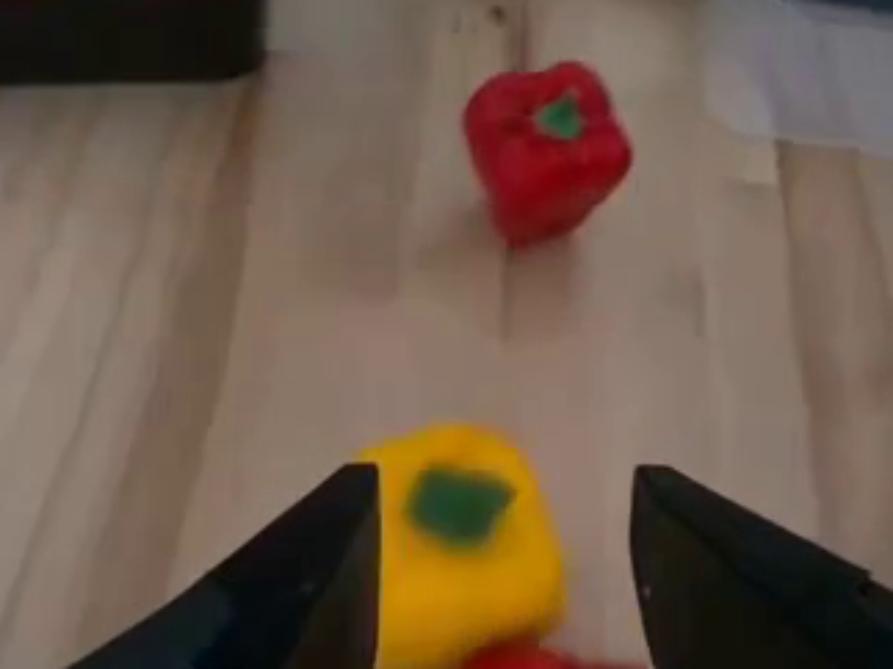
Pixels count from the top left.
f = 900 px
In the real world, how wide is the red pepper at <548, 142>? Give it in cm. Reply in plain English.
From the image, the width of the red pepper at <548, 142> is estimated at 5.9 centimeters.

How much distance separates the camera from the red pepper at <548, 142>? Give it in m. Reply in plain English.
In this image, the depth of the red pepper at <548, 142> is roughly 0.358 meters.

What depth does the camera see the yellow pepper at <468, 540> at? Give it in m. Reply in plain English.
The range from the camera to the yellow pepper at <468, 540> is 0.259 meters.

